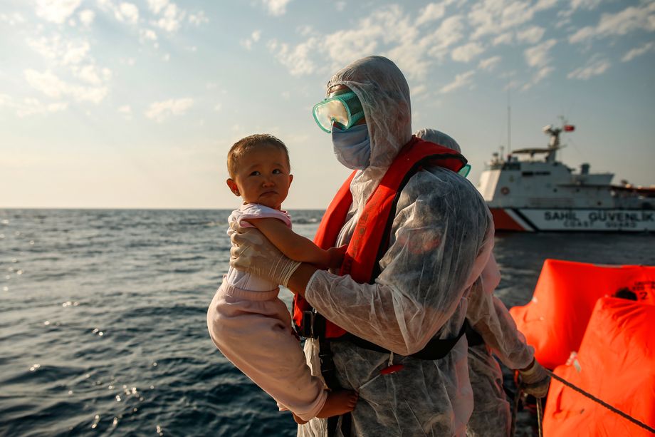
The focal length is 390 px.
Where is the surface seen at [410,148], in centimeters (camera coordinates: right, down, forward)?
(39, -33, 183)

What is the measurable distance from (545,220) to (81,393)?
3276 cm

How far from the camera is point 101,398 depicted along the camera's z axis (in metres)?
5.90

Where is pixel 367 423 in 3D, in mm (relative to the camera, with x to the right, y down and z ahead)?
(184, 955, 1806)

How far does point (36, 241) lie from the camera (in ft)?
101

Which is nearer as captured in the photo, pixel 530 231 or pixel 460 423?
pixel 460 423

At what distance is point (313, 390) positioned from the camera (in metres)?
1.75

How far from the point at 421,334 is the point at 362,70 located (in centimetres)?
118

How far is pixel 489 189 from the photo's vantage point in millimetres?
32156

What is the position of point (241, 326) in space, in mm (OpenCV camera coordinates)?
(-376, 474, 1698)

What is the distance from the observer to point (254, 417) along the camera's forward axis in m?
5.72

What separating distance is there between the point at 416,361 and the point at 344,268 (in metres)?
0.54

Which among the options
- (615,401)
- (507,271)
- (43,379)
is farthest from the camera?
(507,271)

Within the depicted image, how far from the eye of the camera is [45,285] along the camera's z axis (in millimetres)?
13656

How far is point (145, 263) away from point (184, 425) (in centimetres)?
1533

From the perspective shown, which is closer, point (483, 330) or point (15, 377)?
point (483, 330)

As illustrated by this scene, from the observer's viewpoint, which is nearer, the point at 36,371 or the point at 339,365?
the point at 339,365

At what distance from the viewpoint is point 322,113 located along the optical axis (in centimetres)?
201

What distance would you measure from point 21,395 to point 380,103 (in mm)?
7149

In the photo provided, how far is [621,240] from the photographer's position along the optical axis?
92.0 ft

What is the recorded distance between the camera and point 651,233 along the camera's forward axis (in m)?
32.5

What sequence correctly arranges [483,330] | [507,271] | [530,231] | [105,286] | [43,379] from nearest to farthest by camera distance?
[483,330], [43,379], [105,286], [507,271], [530,231]

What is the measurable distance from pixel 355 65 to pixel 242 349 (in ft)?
4.55
